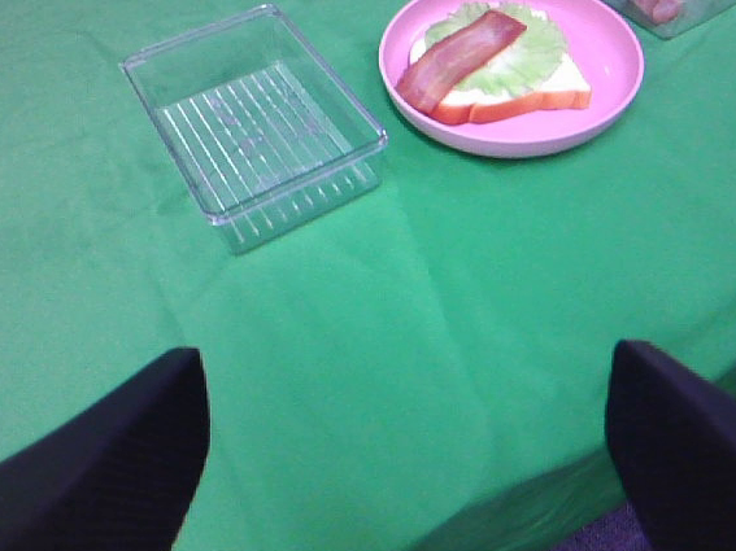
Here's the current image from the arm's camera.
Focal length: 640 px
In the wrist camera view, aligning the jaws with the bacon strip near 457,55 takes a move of 5 cm to the right and 1 cm up.
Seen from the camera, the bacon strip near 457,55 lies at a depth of 52 cm.
